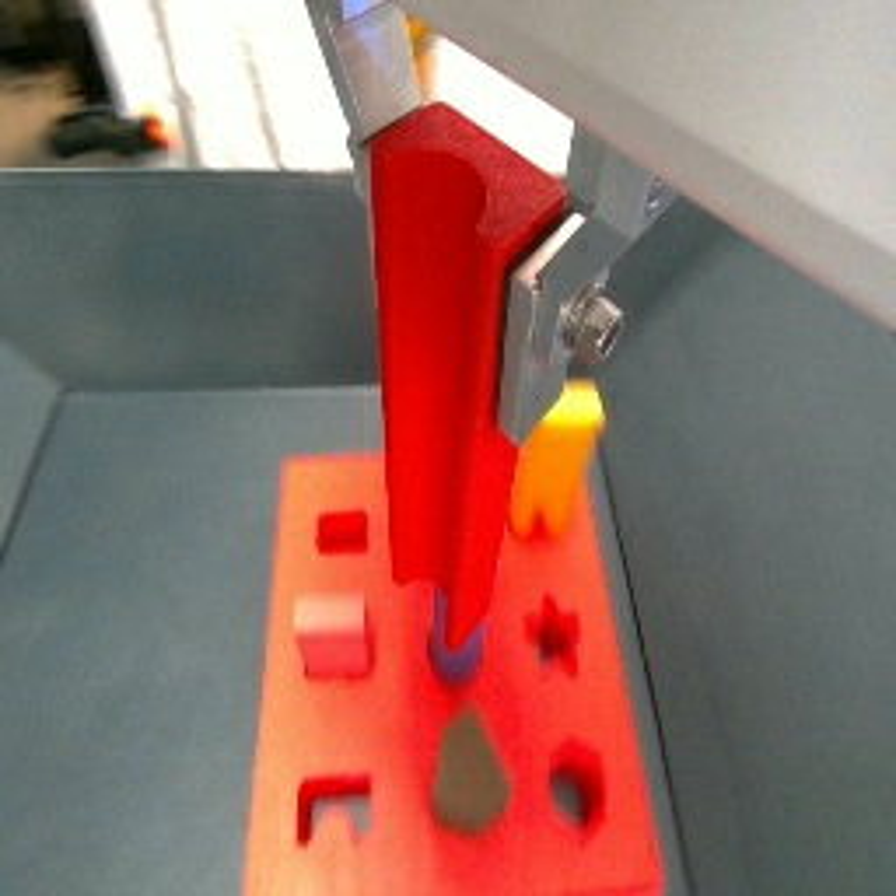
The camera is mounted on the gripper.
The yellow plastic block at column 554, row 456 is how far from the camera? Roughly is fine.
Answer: about 34cm
